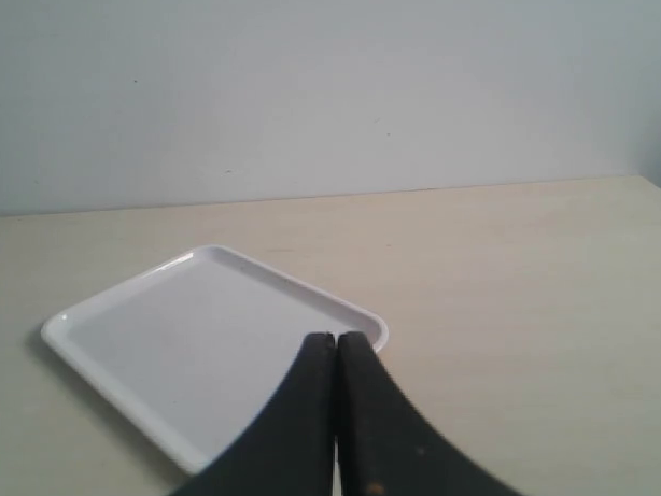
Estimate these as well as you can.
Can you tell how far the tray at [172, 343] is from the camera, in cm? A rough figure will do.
The tray at [172, 343] appears at a camera distance of 46 centimeters.

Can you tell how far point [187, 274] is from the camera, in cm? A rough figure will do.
Point [187, 274] appears at a camera distance of 55 centimeters.

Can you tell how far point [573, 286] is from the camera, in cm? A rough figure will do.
Point [573, 286] appears at a camera distance of 51 centimeters.

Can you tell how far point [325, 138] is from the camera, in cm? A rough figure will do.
Point [325, 138] appears at a camera distance of 67 centimeters.

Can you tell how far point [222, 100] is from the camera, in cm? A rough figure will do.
Point [222, 100] appears at a camera distance of 64 centimeters.

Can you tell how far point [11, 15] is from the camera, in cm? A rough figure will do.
Point [11, 15] appears at a camera distance of 57 centimeters.

